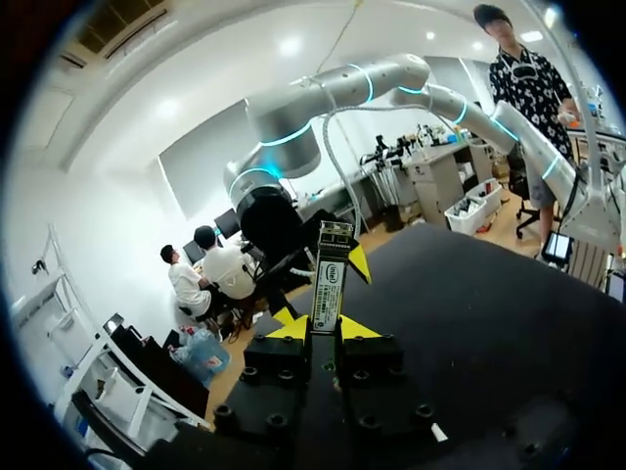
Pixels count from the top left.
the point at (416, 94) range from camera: 41 cm
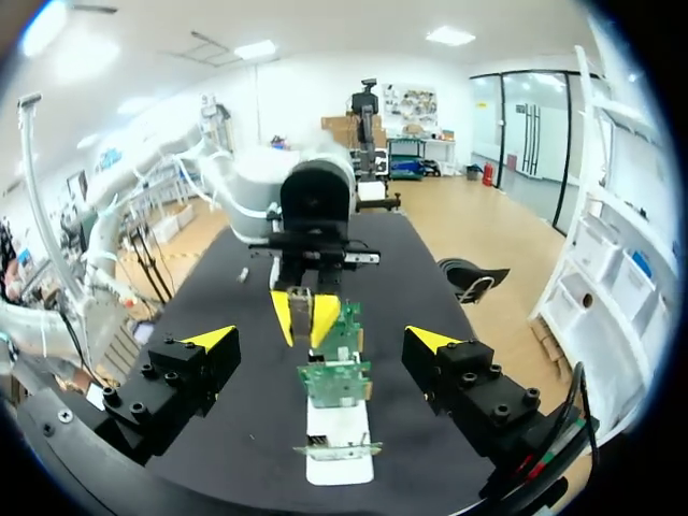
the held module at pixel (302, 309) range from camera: 15 cm
